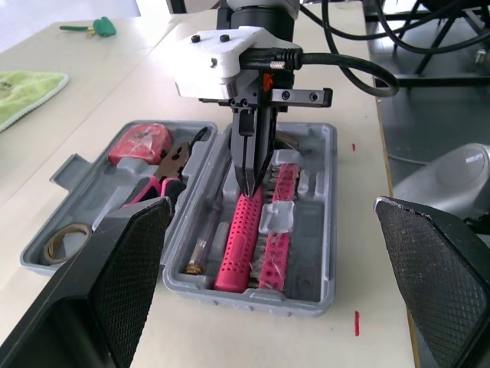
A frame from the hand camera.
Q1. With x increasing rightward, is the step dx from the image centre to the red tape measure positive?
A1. no

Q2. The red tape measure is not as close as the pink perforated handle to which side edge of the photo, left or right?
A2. right

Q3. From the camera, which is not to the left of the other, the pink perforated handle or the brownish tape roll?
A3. the pink perforated handle

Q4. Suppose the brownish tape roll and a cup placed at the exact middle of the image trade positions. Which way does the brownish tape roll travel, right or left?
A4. right

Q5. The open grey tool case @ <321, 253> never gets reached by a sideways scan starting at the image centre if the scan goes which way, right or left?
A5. left

